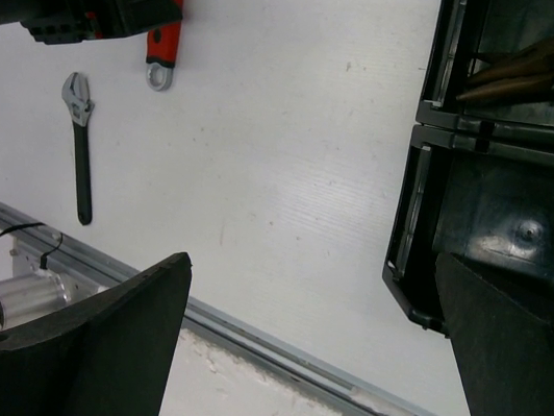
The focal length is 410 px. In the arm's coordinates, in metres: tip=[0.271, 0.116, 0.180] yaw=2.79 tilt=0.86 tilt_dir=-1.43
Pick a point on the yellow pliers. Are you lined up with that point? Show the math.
Yellow pliers: at (553, 65)
Where the gripper would land, going straight down: (418, 210)
Gap right in the image: about 0.076 m
Gap up in the image: about 0.088 m
Image right, in the arm's axes = (cos(yaw), sin(yaw)) = (cos(2.79), sin(2.79)) = (-0.939, 0.344)
Image up, in the arm's axes = (-sin(yaw), cos(yaw)) = (-0.344, -0.939)
Move = gap right * image right + gap up * image up = 0.076 * (-0.939, 0.344) + 0.088 * (-0.344, -0.939) = (-0.102, -0.056) m
Target = tip + move = (0.271, 0.116) + (-0.102, -0.056) = (0.169, 0.060) m
Distance to move = sqrt((-0.102)^2 + (-0.056)^2) = 0.116 m
Lined up (within 0.02 m)? 0.116 >= 0.02, so no
